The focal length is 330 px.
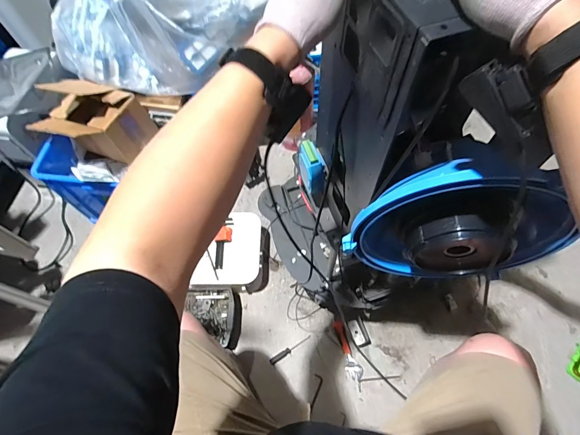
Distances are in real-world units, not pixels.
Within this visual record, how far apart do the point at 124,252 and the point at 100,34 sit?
1.06 metres

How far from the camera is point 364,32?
365mm

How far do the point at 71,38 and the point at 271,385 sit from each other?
1.19m

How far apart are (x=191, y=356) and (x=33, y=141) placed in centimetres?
97.6

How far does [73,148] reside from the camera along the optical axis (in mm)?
1131

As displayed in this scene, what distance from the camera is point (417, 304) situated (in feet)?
3.32

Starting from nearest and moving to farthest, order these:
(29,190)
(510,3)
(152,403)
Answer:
1. (152,403)
2. (510,3)
3. (29,190)

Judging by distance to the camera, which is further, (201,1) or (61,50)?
(61,50)

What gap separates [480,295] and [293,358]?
0.62m

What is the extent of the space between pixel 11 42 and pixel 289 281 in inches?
59.97

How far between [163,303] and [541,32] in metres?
0.34

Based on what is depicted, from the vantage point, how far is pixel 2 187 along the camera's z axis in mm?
1240

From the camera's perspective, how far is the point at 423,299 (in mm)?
1003

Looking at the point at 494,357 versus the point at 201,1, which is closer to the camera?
the point at 494,357

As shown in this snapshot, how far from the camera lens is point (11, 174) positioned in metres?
1.27

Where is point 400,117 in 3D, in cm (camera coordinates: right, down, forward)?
(11.9, -10.7, 36.0)

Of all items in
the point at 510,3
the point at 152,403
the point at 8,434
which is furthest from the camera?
the point at 510,3

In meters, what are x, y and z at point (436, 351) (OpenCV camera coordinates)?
(0.439, 0.400, 0.998)

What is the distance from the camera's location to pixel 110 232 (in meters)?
0.26

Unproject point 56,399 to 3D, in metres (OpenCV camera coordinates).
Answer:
(-0.123, 0.095, 0.176)

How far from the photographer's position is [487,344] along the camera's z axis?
0.56 m

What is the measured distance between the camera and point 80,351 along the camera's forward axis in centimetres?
19.5
